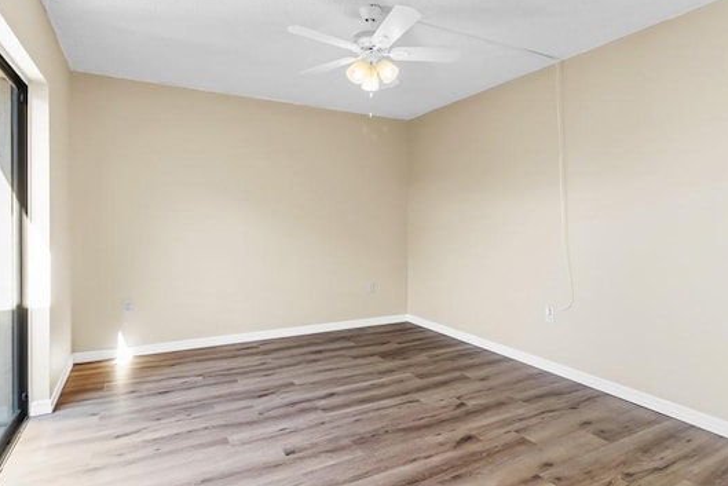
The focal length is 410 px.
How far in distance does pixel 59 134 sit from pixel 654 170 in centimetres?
417

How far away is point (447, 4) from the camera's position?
8.00ft

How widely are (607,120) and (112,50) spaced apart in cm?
375

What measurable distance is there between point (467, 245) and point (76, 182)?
3.73 metres

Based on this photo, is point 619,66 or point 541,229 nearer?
point 619,66

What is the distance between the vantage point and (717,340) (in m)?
2.46

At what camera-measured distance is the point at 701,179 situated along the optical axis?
2.51m

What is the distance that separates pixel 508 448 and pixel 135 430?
7.12 ft

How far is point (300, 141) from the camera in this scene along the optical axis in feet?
14.9

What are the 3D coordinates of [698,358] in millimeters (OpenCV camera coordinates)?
(2073, 714, 2548)

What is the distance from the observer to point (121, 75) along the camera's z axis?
364 centimetres

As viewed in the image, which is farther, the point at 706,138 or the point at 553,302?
the point at 553,302

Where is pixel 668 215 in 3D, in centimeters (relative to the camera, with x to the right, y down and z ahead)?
(199, -18, 267)

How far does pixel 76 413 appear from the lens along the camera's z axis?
2.71 metres

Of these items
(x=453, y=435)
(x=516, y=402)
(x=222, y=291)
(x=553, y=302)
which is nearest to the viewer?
(x=453, y=435)

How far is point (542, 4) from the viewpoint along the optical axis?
95.8 inches

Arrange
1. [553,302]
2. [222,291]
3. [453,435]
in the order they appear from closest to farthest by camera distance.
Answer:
[453,435] < [553,302] < [222,291]

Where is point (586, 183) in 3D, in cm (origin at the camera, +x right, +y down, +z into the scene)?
(173, -46, 316)

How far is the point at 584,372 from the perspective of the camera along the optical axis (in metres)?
3.22

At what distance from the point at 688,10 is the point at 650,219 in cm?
131

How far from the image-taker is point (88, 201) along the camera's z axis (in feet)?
12.1

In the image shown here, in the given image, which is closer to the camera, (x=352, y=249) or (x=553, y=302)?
(x=553, y=302)

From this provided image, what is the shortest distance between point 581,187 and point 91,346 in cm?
436
